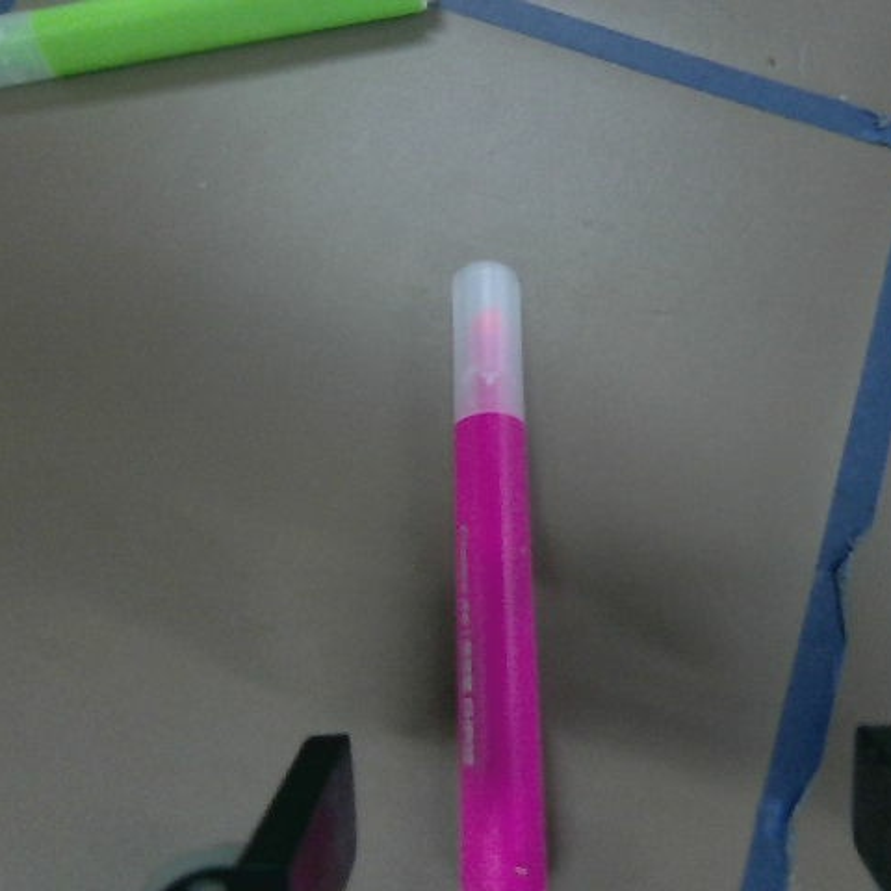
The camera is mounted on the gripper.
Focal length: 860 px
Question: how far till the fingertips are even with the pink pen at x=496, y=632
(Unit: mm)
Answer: 12

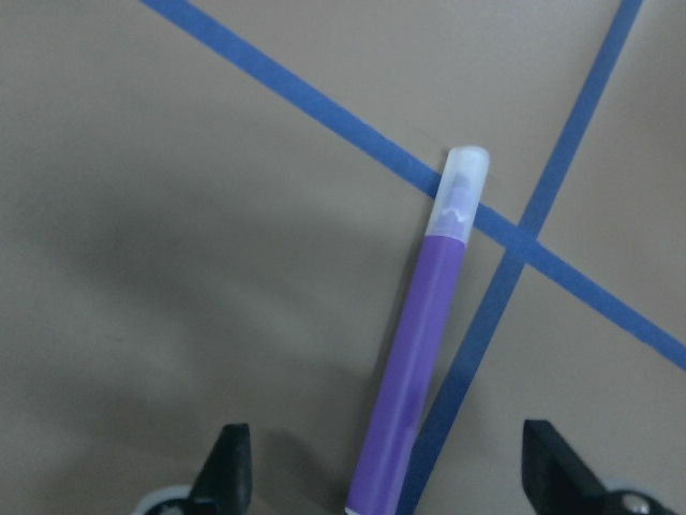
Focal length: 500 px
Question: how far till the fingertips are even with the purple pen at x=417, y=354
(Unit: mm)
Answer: 14

